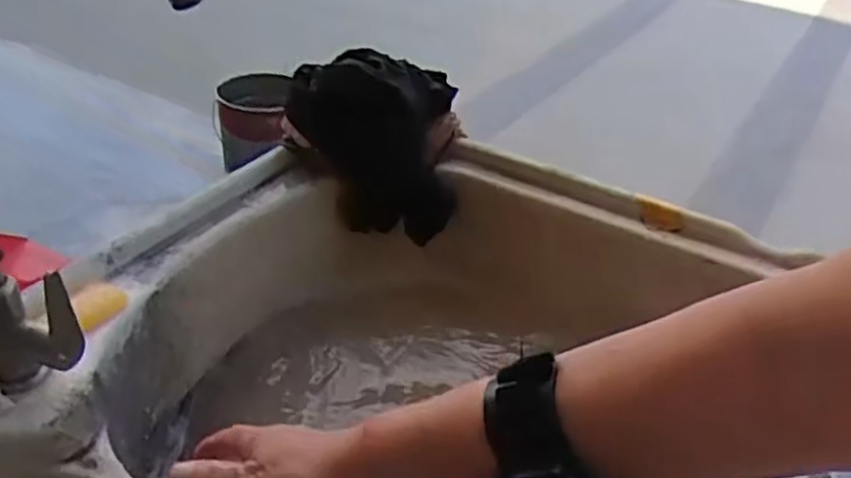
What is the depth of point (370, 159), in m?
0.76
